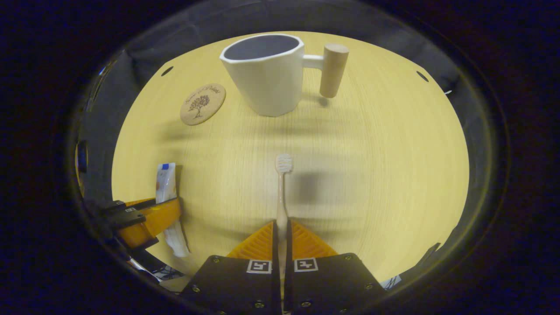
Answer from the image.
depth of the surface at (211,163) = 7 in
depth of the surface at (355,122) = 7 in
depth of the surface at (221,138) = 7 in
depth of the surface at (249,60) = 3 in
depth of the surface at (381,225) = 5 in
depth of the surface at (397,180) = 6 in
